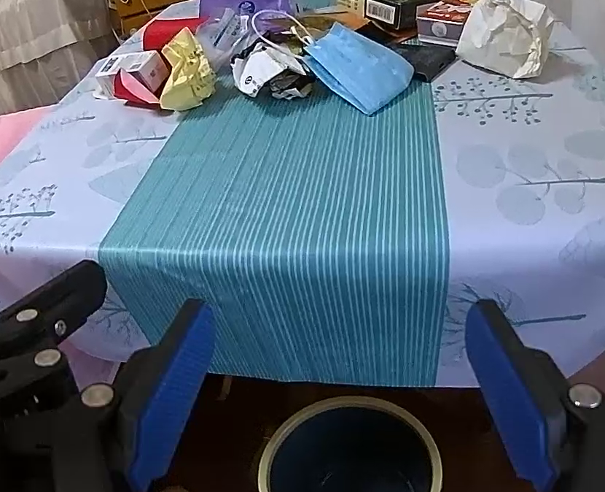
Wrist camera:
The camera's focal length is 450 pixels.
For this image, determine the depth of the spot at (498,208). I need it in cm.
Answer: Approx. 25 centimetres.
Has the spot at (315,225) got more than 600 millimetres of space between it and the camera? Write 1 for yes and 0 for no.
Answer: 0
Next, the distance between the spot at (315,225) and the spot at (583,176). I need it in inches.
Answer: Approx. 7 inches.
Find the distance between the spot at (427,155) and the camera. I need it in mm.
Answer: Approx. 291 millimetres.
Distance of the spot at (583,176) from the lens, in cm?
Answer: Approx. 25 centimetres.
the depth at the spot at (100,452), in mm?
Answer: Approx. 65 millimetres.
